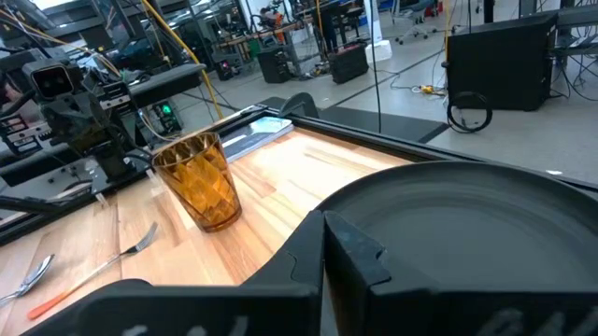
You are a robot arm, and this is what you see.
To keep a napkin apart from the amber cup, which side of the photo, right or left, should it be placed on? Right
If one sentence says the amber cup is not left of centre and another says the amber cup is not right of centre, which sentence is correct, the first or the second? The second
